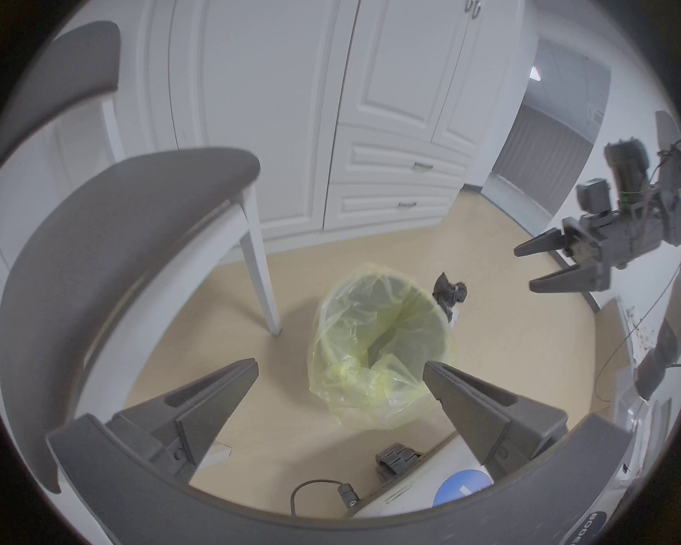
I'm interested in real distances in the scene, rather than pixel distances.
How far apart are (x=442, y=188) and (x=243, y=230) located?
3.073 feet

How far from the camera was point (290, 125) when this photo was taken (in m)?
0.371

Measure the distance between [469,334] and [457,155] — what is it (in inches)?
30.31

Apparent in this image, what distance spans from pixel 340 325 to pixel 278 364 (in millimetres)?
255

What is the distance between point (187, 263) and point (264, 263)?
16.4 cm

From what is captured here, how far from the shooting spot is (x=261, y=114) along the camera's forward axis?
1.059 feet

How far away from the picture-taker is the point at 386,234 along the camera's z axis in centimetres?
88.5

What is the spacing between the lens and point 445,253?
34.25 inches

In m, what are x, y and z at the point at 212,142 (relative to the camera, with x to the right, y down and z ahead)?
(-0.296, -0.305, 0.318)

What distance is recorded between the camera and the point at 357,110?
0.399m

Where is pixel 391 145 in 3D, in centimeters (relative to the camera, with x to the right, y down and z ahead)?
(17.2, -42.3, 52.2)

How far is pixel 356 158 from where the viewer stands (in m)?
0.516

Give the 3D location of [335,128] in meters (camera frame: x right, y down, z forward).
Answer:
(-0.013, -0.393, 0.423)

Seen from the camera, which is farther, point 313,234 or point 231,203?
point 313,234

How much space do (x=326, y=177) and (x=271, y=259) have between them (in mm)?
354

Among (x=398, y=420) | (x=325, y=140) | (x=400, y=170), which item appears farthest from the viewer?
(x=400, y=170)

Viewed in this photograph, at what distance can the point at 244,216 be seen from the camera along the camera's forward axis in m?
0.204

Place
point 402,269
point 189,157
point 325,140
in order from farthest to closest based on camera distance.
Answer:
point 402,269 > point 325,140 > point 189,157

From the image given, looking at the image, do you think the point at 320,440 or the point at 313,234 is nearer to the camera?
the point at 320,440

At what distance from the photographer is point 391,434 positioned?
347 mm

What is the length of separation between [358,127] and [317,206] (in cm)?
27.9

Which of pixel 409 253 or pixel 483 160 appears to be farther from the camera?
pixel 483 160

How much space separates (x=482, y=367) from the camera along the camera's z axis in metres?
0.488
